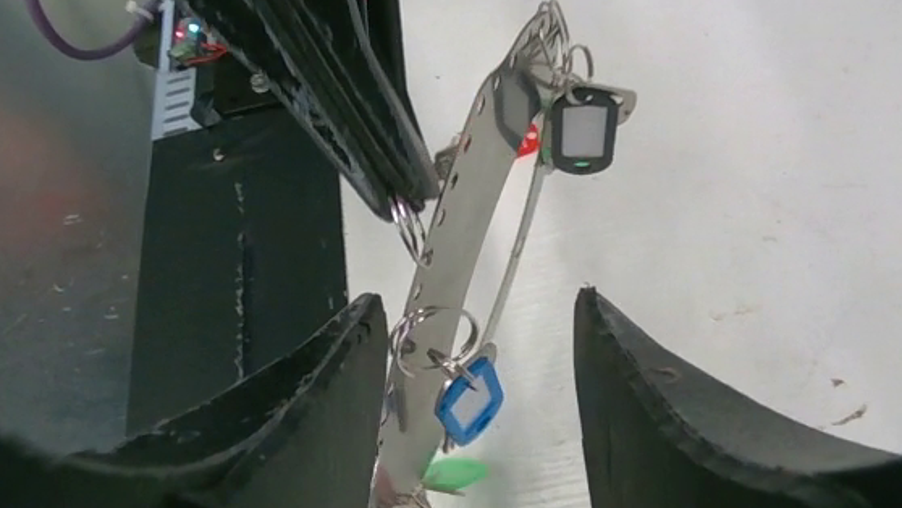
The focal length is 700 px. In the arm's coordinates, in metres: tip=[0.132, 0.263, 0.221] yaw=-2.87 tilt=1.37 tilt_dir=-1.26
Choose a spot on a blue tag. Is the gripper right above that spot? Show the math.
Blue tag: at (463, 427)
Going straight down, the gripper lands at: (552, 465)
Offset right in the image ≈ -0.016 m
Offset up in the image ≈ -0.012 m, ignoring height (the point only appears above the landing spot because of the viewpoint)
Image right, in the arm's axes = (cos(yaw), sin(yaw)) = (cos(-2.87), sin(-2.87)) = (-0.963, -0.268)
Image up, in the arm's axes = (-sin(yaw), cos(yaw)) = (0.268, -0.963)
Move = offset right · image right + offset up · image up = -0.016 · (-0.963, -0.268) + (-0.012) · (0.268, -0.963) = (0.012, 0.016) m
Goal = tip + move = (0.132, 0.263) + (0.012, 0.016) = (0.144, 0.279) m
Distance to move = √(0.012² + 0.016²) = 0.02000 m
Lined up (within 0.02 m)? 0.02000 ≥ 0.02, so no
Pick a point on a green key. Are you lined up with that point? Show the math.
Green key: at (453, 473)
Going straight down, the gripper lands at: (552, 465)
Offset right in the image ≈ -0.048 m
Offset up in the image ≈ -0.003 m
Image right, in the arm's axes = (cos(yaw), sin(yaw)) = (cos(-2.87), sin(-2.87)) = (-0.963, -0.268)
Image up, in the arm's axes = (-sin(yaw), cos(yaw)) = (0.268, -0.963)
Move = offset right · image right + offset up · image up = -0.048 · (-0.963, -0.268) + (-0.003) · (0.268, -0.963) = (0.045, 0.016) m
Goal = tip + move = (0.132, 0.263) + (0.045, 0.016) = (0.177, 0.279) m
Distance to move = √(0.045² + 0.016²) = 0.048 m
Lined up (within 0.02 m)? 0.048 ≥ 0.02, so no
